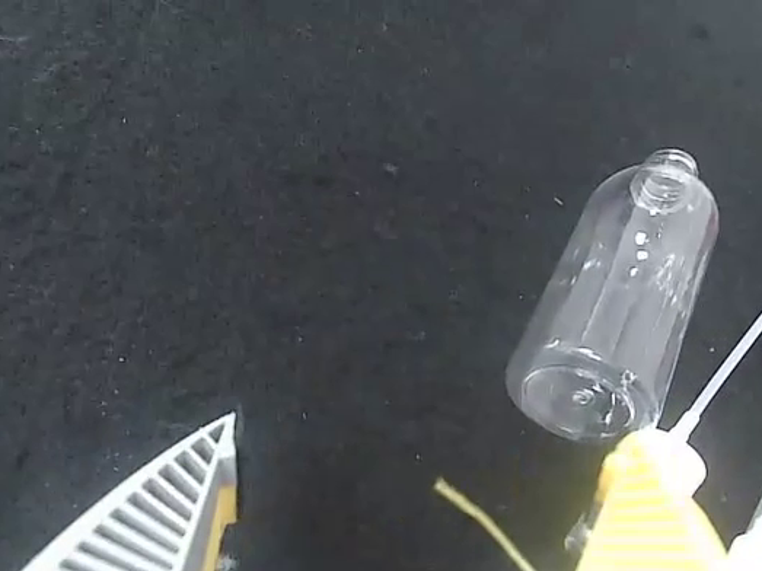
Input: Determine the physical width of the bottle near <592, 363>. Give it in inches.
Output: 1.7
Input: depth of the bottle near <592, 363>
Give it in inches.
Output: 6.8
